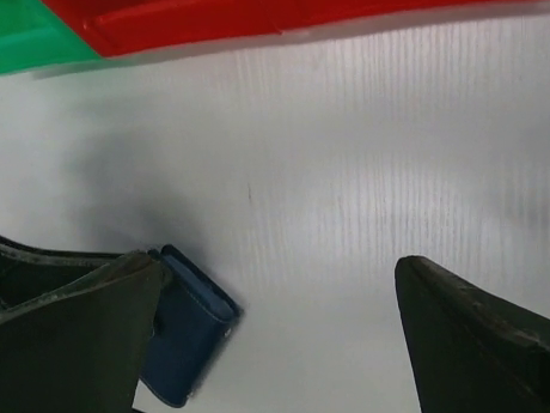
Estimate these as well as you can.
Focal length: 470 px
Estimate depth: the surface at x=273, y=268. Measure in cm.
The camera is 28.3 centimeters from the surface at x=273, y=268.
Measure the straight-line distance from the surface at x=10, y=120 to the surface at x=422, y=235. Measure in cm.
Best guess: 33.7 centimeters.
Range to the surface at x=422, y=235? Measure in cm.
I'd estimate 23.3 centimeters.
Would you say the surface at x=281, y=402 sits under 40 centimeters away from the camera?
Yes.
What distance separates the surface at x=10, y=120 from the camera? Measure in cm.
Approximately 38.1 centimeters.
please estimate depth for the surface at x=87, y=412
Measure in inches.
The depth is 3.8 inches.
